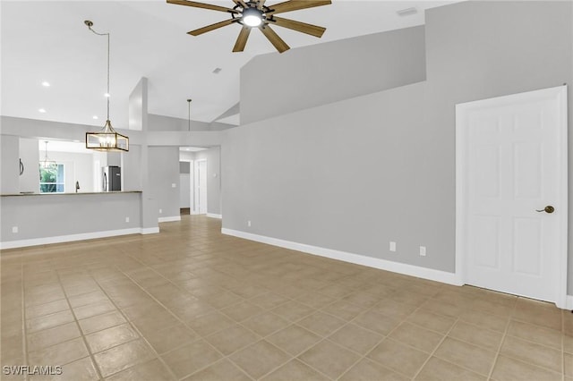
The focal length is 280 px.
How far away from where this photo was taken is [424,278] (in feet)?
11.8

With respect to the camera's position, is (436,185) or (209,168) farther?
(209,168)

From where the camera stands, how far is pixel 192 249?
5297 mm

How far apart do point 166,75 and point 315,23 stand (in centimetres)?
419

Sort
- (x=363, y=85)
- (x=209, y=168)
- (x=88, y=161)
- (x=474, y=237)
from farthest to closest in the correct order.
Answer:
(x=88, y=161) → (x=209, y=168) → (x=363, y=85) → (x=474, y=237)

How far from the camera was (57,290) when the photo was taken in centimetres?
328

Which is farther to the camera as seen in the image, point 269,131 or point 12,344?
point 269,131

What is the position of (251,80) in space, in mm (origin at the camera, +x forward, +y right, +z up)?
(6578, -831, 2597)

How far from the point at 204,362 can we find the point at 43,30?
221 inches

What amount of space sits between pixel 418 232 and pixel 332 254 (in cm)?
146

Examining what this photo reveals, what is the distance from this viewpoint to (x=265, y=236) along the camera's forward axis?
590 centimetres

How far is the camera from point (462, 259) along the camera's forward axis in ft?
11.0

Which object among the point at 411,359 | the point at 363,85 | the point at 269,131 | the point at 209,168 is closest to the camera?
the point at 411,359

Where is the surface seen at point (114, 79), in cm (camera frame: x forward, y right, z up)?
(633, -389, 252)

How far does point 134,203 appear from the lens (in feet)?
23.0

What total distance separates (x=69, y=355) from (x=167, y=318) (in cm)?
73

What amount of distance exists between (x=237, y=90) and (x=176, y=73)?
5.86ft

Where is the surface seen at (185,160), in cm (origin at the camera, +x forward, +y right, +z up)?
(1133, -407, 121)

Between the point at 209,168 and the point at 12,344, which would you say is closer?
the point at 12,344

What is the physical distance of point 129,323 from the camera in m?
2.48

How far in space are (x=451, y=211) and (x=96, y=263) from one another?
17.0ft

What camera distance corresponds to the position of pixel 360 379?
1.75m

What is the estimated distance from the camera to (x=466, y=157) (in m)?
3.34
